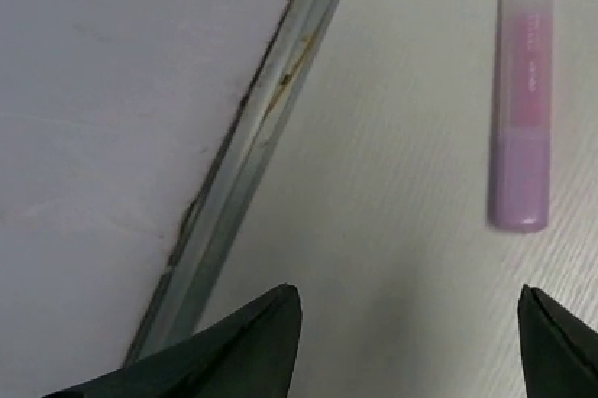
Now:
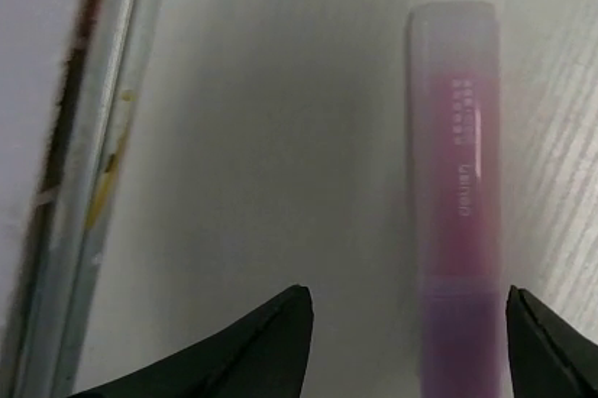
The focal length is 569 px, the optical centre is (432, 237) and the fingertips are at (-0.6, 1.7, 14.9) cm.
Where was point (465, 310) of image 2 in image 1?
[529, 148]
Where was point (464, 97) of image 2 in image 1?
[534, 25]
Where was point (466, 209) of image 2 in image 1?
[533, 86]
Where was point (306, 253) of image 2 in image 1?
[426, 123]
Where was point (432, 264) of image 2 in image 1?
[509, 120]
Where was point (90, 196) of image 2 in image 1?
[271, 95]
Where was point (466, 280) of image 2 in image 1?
[531, 129]
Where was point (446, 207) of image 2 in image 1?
[521, 85]
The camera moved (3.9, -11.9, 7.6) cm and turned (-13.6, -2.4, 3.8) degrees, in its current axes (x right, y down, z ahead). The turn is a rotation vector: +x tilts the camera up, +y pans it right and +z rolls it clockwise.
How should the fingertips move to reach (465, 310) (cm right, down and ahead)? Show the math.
Same point in image 1: (529, 148)
Lens distortion: small
With the camera's turn undone = (529, 148) rotated by (13.6, 2.4, -3.8) degrees = (550, -8)
Disparity in y = -8 - 310 = -318 px
Pixels from centre = -8 - 237 = -245 px
Depth = (focal length × move down - pixels from centre × move ahead) / disparity = (569 × (-11.9) - (-245) × 7.6) / (-318) = (-6771.1 - (-1862)) / (-318) = -4909.1 / (-318) = 15.4 cm
Right of the camera = (x - centre x) × depth / focal length = (465 - 432) × 15.4 / 569 = 0.9 cm
Down from the camera = (y - centre y) × depth / focal length = (310 - 237) × 15.4 / 569 = 2.0 cm
From the fingertips = (right, down, depth) - fingertips = (0.9, 2.0, 15.4) - (-0.6, 1.7, 14.9) = (1.5, 0.3, 0.5) cm
Between the fingers? yes
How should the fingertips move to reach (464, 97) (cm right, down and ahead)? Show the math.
Same point in image 1: (534, 25)
Lens distortion: small
With the camera's turn undone = (534, 25) rotated by (13.6, 2.4, -3.8) degrees = (553, -159)
Disparity in y = -159 - 97 = -256 px
Pixels from centre = -159 - 237 = -396 px
Depth = (focal length × move down - pixels from centre × move ahead) / disparity = (569 × (-11.9) - (-396) × 7.6) / (-256) = (-6771.1 - (-3009.6)) / (-256) = -3761.5 / (-256) = 14.7 cm
Right of the camera = (x - centre x) × depth / focal length = (464 - 432) × 14.7 / 569 = 0.8 cm
Down from the camera = (y - centre y) × depth / focal length = (97 - 237) × 14.7 / 569 = -3.6 cm
From the fingertips = (right, down, depth) - fingertips = (0.8, -3.6, 14.7) - (-0.6, 1.7, 14.9) = (1.4, -5.3, -0.2) cm
Between the fingers? no
